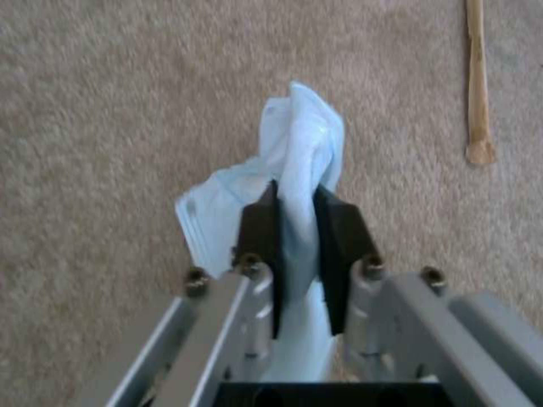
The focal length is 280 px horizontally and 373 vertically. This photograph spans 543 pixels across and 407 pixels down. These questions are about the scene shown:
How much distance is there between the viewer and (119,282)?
0.14 m

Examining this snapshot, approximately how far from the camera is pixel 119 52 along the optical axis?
0.595ft

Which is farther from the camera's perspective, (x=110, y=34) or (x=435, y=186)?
(x=435, y=186)

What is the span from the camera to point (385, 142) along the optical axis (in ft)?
0.78

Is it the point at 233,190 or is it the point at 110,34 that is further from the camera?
the point at 110,34

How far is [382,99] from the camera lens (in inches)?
9.97

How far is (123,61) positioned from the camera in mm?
180

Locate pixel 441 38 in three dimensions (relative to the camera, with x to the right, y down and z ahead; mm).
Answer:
(200, -146, 321)

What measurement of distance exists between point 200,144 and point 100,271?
0.261 feet

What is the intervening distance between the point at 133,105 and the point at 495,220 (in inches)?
12.25

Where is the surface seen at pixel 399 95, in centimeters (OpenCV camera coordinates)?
(12.3, -7.8, 26.4)

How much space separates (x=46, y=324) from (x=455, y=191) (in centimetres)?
30.1

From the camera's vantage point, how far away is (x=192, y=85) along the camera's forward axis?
19.2cm

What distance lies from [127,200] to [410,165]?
0.22 m

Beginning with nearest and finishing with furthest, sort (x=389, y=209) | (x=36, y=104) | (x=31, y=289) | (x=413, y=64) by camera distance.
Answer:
(x=31, y=289) < (x=36, y=104) < (x=389, y=209) < (x=413, y=64)

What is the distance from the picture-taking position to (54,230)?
0.454 ft

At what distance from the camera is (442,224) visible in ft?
0.75

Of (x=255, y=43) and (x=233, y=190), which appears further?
(x=255, y=43)

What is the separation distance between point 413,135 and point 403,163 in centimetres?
3.1

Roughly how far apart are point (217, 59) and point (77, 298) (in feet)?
0.48

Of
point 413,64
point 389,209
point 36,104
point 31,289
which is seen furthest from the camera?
point 413,64

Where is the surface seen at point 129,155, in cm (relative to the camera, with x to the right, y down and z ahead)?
(-8.5, -2.1, 16.3)

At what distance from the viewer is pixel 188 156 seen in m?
0.17
